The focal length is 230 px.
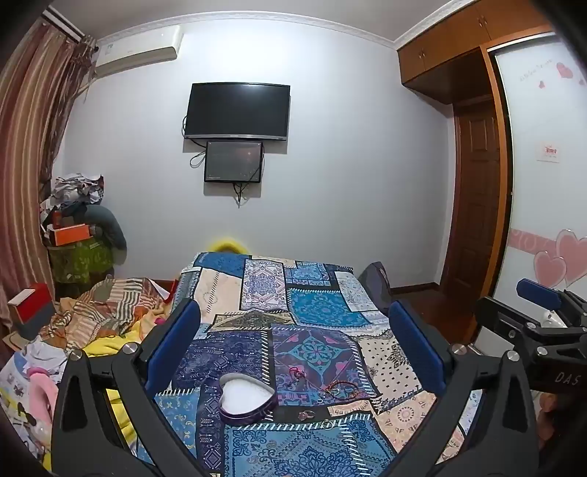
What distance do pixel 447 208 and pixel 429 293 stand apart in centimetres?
90.6

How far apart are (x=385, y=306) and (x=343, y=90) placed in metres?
1.739

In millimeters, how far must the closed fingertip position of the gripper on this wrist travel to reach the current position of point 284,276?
803

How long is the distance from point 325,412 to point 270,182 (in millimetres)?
1471

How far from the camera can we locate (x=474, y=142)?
4.868 ft

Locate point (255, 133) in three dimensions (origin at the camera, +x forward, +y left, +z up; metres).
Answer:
(1.427, 0.273, 0.708)

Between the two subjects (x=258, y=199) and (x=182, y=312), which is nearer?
(x=182, y=312)

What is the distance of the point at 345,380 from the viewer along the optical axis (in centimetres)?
38.2

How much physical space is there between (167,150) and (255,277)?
1215 millimetres

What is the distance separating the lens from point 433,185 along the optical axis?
1.860 metres

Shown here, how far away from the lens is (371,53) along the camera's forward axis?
4.879 ft

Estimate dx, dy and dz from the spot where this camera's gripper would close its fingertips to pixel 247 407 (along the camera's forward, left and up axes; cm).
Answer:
(14.0, 7.3, -23.2)

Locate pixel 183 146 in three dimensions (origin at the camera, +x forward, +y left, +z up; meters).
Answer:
(1.399, 0.808, 0.654)

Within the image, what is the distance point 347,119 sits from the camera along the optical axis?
62.27 inches

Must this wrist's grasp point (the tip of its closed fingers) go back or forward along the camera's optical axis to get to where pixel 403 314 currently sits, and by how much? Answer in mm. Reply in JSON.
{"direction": "back", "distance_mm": 33}

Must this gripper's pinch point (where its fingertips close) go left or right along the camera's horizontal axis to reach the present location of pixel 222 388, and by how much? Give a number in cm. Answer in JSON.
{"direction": "left", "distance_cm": 12.3}

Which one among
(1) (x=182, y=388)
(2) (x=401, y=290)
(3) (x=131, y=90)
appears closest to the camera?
(1) (x=182, y=388)

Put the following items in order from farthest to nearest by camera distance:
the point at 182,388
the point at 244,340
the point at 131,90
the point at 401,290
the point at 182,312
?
the point at 401,290 > the point at 131,90 > the point at 244,340 > the point at 182,388 > the point at 182,312

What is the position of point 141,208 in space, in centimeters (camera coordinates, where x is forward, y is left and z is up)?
(141.6, 116.3, 21.1)

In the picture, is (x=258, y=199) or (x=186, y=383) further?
(x=258, y=199)

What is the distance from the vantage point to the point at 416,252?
1.974 metres

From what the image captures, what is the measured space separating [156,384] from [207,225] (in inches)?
63.40

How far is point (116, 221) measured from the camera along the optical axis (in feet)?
4.210

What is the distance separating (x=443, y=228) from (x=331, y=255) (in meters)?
1.292

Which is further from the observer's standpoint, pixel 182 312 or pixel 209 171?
pixel 209 171

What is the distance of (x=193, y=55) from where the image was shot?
1235 mm

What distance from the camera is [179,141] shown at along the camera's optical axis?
4.544ft
